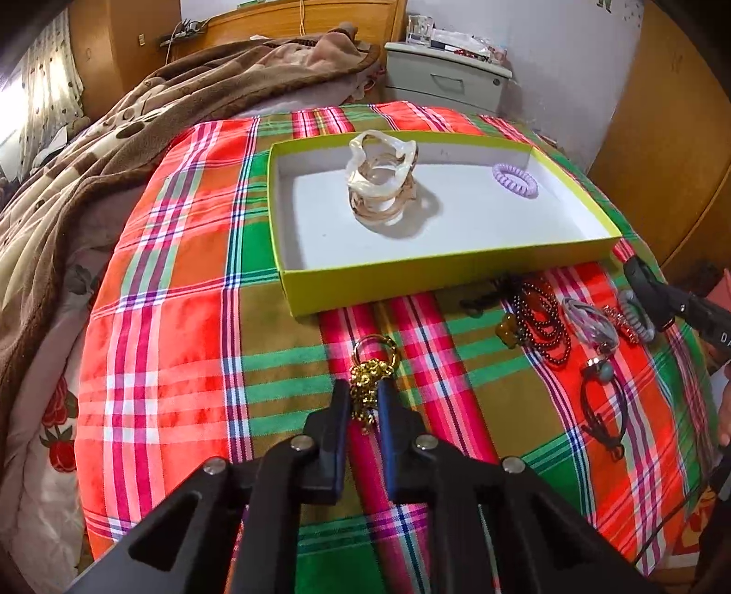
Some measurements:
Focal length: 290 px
3D dist the spot at [505, 494] to the spot at [140, 285]:
8.7 in
the spot at [234, 367] vs the spot at [140, 285] closest:
The spot at [234, 367]
depth reading for the spot at [505, 494]:
2.1 in
nearer the camera, the spot at [325, 106] or the spot at [533, 260]:
The spot at [533, 260]
the spot at [517, 376] z-depth:
5.3 in
